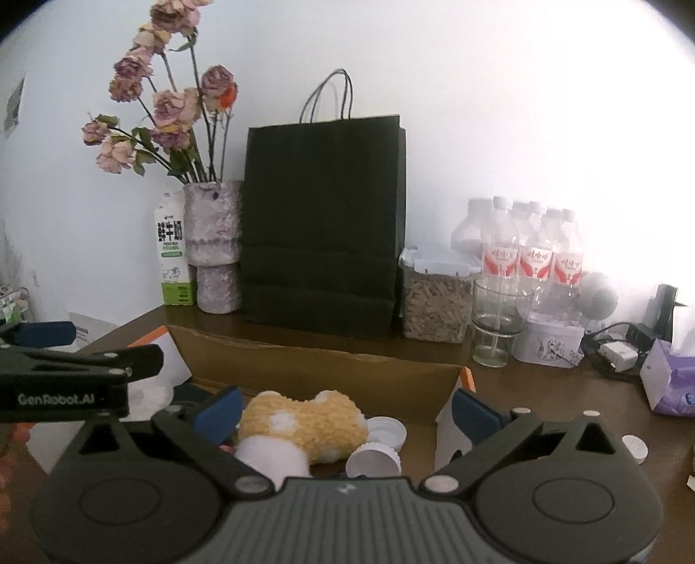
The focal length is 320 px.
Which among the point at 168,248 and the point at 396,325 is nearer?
the point at 396,325

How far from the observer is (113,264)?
76.8 cm

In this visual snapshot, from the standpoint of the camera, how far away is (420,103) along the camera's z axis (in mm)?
452

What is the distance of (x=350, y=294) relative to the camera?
47.8 centimetres

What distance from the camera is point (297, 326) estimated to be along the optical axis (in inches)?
20.52

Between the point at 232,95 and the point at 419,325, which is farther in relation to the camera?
the point at 419,325

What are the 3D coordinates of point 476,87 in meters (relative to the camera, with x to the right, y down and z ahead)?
(0.215, -0.380, 0.414)

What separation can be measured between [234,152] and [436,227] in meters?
0.418

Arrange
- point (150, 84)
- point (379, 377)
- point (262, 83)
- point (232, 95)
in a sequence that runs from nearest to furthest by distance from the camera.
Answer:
1. point (379, 377)
2. point (232, 95)
3. point (262, 83)
4. point (150, 84)

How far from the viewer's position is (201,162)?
18.82 inches

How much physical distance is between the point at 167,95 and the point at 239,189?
213mm

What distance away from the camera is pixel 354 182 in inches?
16.67

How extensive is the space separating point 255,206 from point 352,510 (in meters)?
0.498

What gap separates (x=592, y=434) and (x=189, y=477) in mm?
101

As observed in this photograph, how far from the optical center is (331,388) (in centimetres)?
31.1

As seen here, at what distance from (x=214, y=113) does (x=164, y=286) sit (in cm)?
36.4

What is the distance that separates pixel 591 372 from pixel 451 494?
482 millimetres

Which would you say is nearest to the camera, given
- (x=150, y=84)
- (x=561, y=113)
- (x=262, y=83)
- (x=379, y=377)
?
(x=379, y=377)

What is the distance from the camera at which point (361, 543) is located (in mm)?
40

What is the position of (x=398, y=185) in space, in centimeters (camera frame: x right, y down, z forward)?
(6.7, -17.1, 40.7)

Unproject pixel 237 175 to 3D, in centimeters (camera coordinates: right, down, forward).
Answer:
(-22.2, -27.6, 57.9)

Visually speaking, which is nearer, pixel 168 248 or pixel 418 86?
pixel 418 86

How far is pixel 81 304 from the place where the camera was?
89.3cm
